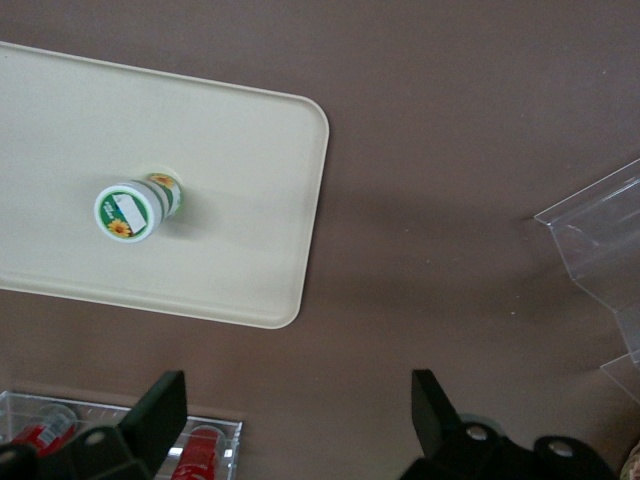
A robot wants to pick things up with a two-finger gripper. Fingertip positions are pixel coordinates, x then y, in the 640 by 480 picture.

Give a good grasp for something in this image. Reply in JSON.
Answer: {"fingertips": [[116, 171], [161, 240]]}

